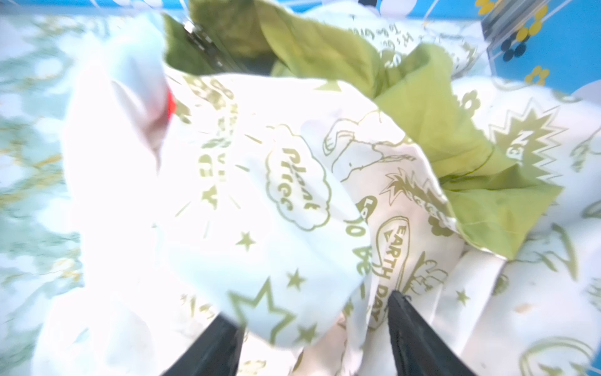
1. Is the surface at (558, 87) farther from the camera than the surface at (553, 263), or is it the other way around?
the surface at (558, 87)
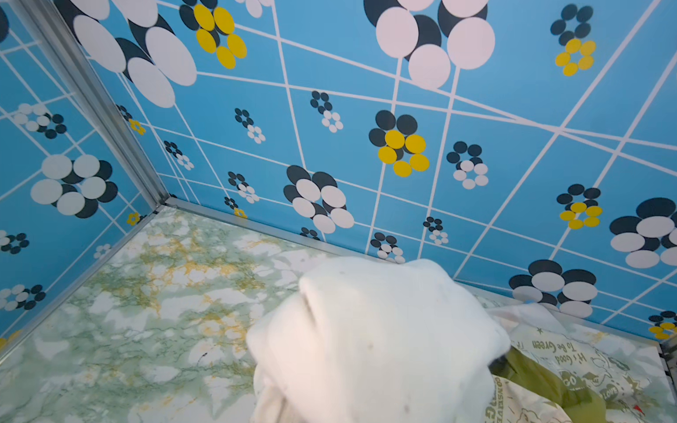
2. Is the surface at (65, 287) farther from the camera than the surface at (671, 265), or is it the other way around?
the surface at (65, 287)
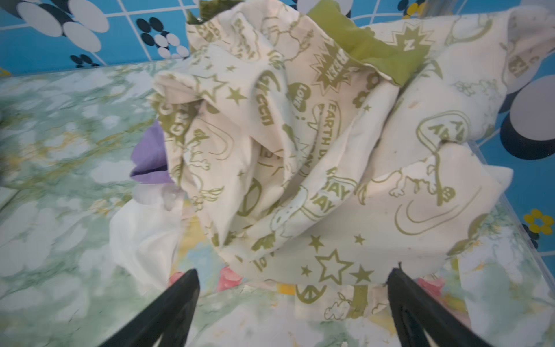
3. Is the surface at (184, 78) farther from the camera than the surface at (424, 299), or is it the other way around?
the surface at (184, 78)
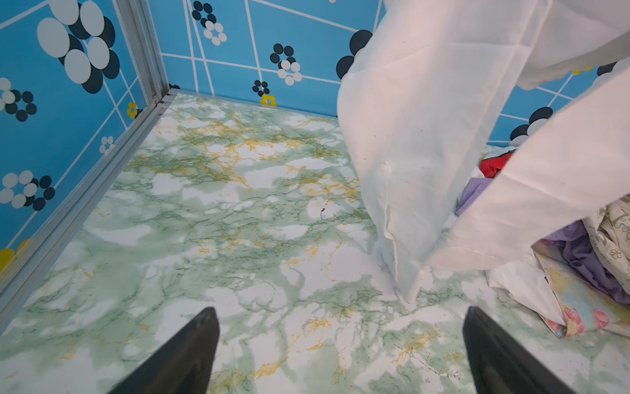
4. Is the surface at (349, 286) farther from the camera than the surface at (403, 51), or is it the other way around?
the surface at (349, 286)
